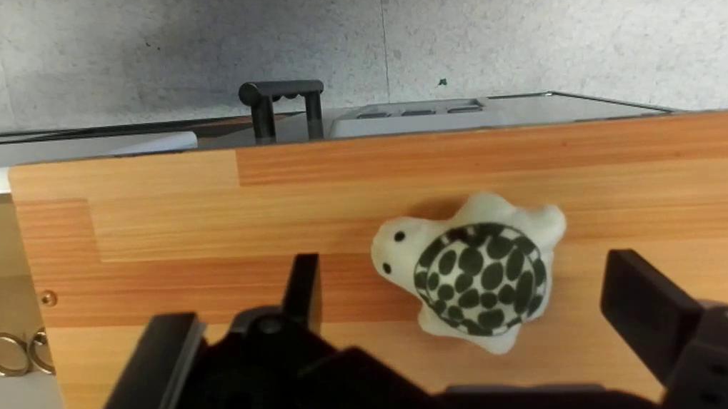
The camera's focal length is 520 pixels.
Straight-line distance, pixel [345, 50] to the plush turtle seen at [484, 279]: 0.631 m.
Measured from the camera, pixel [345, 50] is 0.755 m away.
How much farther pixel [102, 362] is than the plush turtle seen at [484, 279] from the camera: 0.072 m.
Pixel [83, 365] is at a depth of 0.251 m.
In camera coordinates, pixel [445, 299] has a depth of 0.183 m.
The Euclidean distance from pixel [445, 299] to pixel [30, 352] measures 0.319 m.
